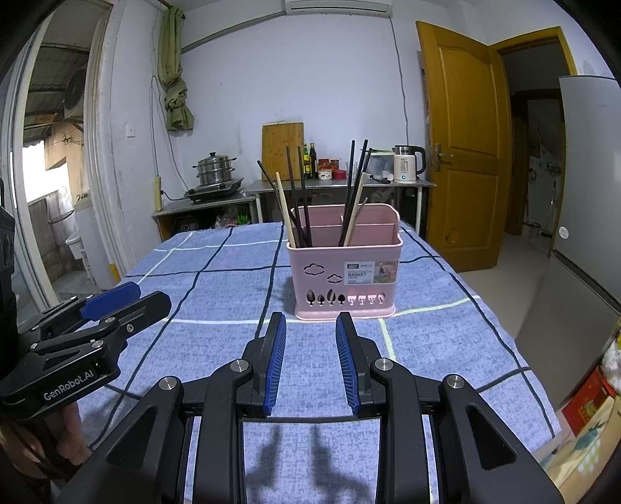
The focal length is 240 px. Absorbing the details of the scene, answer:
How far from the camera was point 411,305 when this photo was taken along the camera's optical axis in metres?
0.331

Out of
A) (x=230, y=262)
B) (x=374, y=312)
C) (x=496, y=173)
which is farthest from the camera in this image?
(x=496, y=173)

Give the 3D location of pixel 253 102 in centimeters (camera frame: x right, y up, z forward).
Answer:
(-40.9, 118.7, 147.1)

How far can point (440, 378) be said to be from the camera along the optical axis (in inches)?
8.34

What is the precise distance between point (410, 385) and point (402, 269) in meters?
0.392

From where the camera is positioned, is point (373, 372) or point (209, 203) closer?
point (373, 372)

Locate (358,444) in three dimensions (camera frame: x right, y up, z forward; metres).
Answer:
(0.044, -0.161, 0.160)

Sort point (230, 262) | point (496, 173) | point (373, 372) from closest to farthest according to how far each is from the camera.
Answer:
point (373, 372) → point (230, 262) → point (496, 173)

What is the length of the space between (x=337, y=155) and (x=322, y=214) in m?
1.480

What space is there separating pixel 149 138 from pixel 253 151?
2.607 ft

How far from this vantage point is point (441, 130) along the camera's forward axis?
3.987 ft

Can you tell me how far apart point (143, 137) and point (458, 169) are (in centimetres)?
212.5

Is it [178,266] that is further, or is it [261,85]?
[261,85]

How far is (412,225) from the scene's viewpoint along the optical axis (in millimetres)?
1544

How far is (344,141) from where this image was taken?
5.252 ft

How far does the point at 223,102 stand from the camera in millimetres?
1452

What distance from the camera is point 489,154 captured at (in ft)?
4.125

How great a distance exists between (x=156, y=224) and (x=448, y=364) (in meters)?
1.688

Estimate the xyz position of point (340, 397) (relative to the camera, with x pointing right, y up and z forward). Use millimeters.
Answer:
(32, -137, 210)

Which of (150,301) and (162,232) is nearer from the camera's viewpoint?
(150,301)

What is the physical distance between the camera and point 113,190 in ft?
3.207

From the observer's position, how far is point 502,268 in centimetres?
165.6

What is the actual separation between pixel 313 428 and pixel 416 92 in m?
2.090
